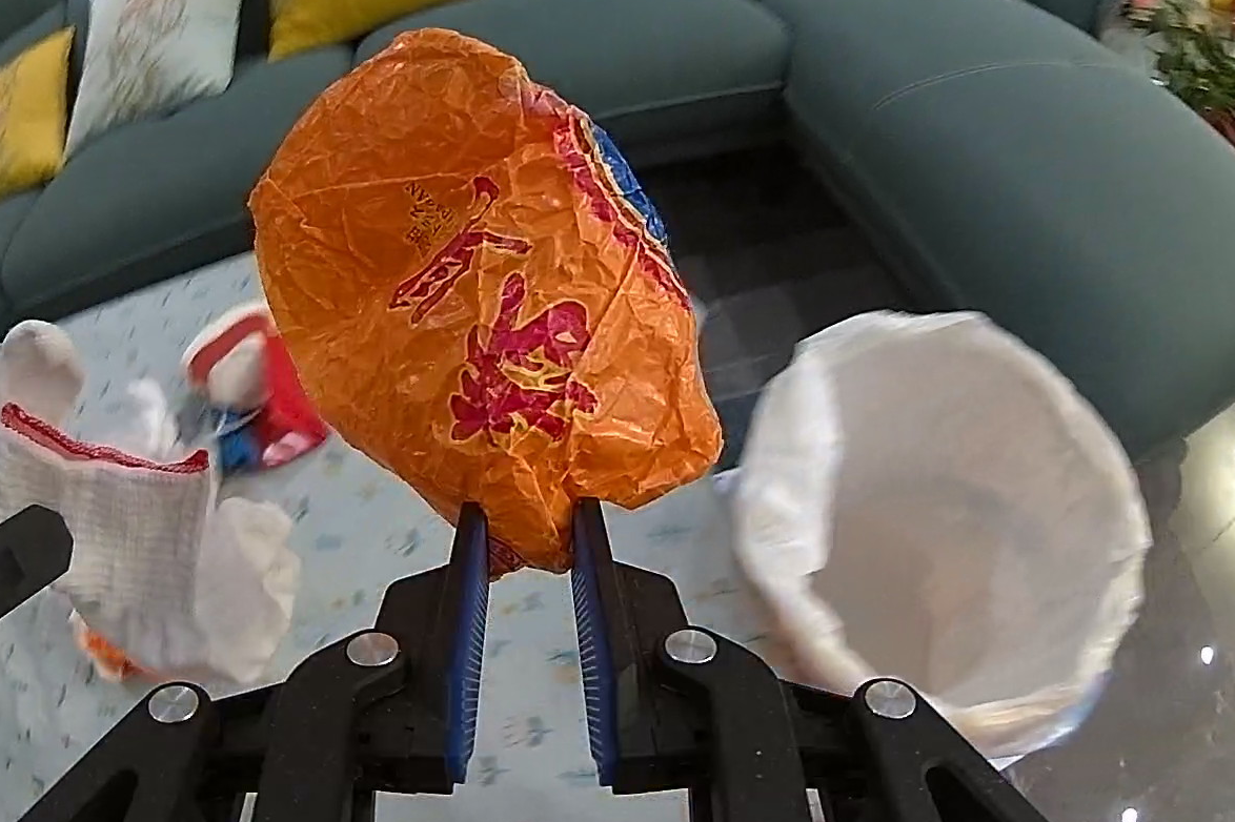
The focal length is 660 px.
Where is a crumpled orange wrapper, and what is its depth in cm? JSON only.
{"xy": [487, 300], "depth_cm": 12.3}
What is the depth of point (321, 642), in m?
0.32
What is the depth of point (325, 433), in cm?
41.7
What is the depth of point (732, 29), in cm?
88.1
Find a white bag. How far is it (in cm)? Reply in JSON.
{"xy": [939, 499], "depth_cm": 42.7}
